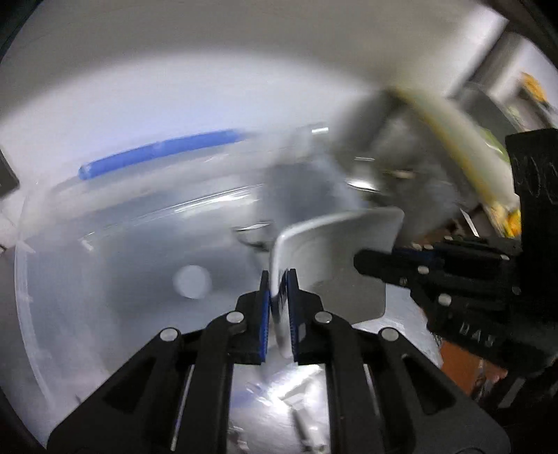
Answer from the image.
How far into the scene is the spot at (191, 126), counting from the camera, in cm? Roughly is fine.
30
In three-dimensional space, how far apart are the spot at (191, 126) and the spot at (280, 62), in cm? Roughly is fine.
17
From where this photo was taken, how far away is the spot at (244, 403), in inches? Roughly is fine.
9
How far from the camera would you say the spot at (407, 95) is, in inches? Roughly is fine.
14
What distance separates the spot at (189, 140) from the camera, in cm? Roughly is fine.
31
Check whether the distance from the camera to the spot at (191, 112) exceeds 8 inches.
yes
